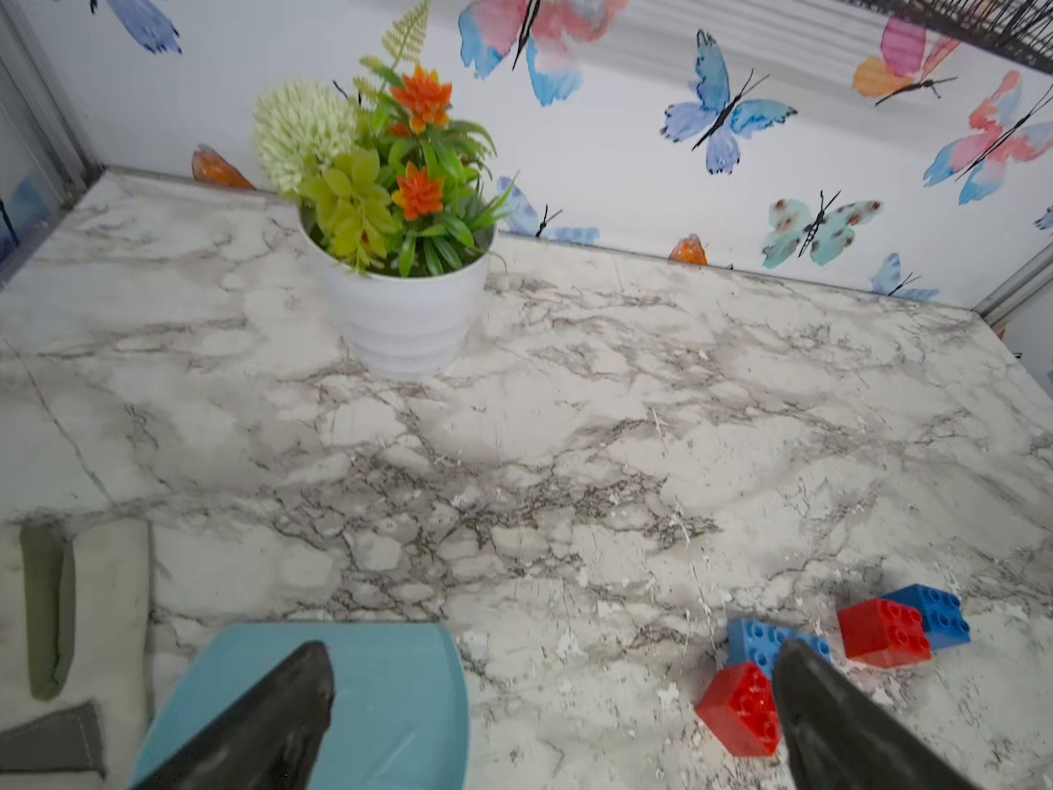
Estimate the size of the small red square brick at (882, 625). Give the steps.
Real size ≈ 4.6 cm
Edge pixels: (877, 599), (891, 667)
Apparent size = sqrt((891 - 877)^2 + (667 - 599)^2) = 69 px
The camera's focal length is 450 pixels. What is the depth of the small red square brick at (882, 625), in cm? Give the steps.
Depth = focal length * real size / apparent size = 450 * 4.6 / 69 = 30.0 cm
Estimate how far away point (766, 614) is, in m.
0.331
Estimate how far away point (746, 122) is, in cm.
46.8
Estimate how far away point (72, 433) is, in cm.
29.0
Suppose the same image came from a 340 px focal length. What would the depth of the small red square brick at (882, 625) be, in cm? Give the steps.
Depth = focal length * real size / apparent size = 340 * 4.6 / 69 = 22.7 cm
